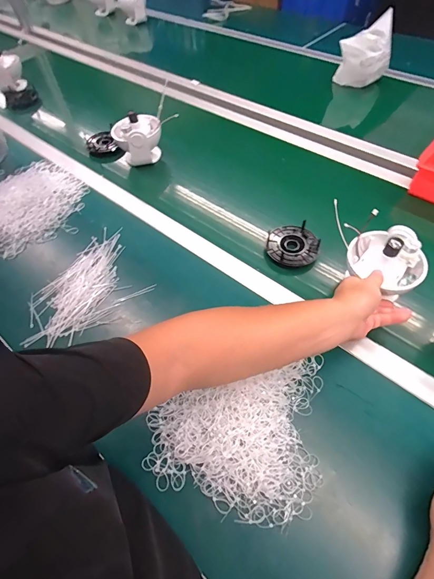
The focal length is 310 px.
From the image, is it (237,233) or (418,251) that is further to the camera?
(237,233)

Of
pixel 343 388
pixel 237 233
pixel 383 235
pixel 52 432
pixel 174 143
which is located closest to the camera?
pixel 52 432

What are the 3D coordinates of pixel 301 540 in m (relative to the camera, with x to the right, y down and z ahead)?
(0.097, 0.289, 0.361)

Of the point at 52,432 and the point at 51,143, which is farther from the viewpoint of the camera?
the point at 51,143

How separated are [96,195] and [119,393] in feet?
1.889

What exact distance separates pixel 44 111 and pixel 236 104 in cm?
66.7

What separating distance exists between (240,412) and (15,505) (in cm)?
28.4

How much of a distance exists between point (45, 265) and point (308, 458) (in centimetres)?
56.2

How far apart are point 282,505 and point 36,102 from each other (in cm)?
126.8

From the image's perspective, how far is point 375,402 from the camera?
1.528 ft

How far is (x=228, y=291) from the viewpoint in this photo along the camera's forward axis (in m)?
0.560

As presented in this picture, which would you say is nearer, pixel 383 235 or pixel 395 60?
pixel 383 235

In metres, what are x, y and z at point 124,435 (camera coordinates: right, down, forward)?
(-0.129, 0.203, 0.437)

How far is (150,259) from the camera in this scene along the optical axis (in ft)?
2.029

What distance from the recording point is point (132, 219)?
680 millimetres

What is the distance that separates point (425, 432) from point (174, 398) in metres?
0.358

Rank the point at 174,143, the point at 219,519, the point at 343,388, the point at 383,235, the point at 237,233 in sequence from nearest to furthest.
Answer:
the point at 219,519
the point at 343,388
the point at 383,235
the point at 237,233
the point at 174,143

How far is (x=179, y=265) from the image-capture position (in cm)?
60.2

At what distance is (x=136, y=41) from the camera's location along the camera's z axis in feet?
5.060

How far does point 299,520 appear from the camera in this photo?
0.372 metres

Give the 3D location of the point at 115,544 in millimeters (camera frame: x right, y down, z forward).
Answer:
(-78, 196, 241)

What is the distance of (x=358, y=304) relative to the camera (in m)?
0.408

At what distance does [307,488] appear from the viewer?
0.390 m
